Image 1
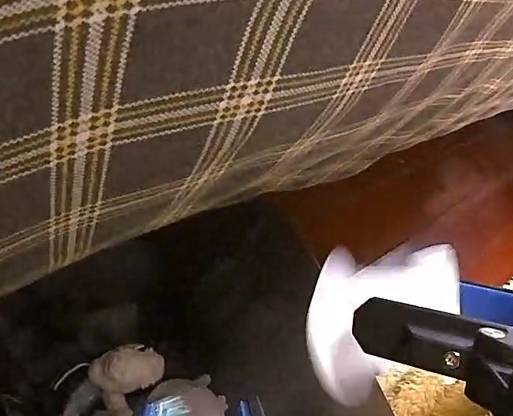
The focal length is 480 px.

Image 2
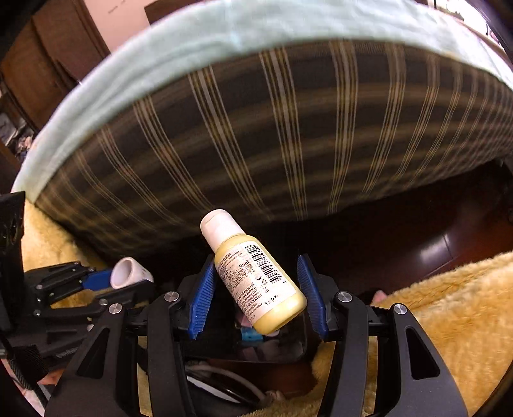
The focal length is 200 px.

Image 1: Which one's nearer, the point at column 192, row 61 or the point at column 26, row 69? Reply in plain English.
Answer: For the point at column 192, row 61 versus the point at column 26, row 69, closer to the camera is the point at column 26, row 69.
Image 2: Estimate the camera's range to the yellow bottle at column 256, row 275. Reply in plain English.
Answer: The camera's distance to the yellow bottle at column 256, row 275 comes out to 92 millimeters.
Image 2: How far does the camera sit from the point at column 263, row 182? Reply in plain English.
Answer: Measured from the camera, the point at column 263, row 182 is 153 millimeters away.
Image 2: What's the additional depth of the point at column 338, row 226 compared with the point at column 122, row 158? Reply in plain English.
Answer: Subtracting the depth of the point at column 122, row 158 from that of the point at column 338, row 226 gives 286 millimeters.
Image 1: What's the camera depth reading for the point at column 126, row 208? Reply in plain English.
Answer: The camera sees the point at column 126, row 208 at a depth of 132 millimeters.
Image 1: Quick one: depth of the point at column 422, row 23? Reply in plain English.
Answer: The z-distance from the camera to the point at column 422, row 23 is 128 millimeters.
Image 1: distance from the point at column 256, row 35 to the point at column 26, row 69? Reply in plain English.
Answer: The estimated distance from the point at column 26, row 69 to the point at column 256, row 35 is 48 millimeters.
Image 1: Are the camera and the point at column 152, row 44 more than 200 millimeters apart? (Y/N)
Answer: N.
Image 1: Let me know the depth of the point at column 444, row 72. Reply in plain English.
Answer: From where the picture was taken, the point at column 444, row 72 is about 174 millimeters away.
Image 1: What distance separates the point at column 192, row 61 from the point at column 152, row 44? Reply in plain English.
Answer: The 3D distance between the point at column 192, row 61 and the point at column 152, row 44 comes to 12 millimeters.
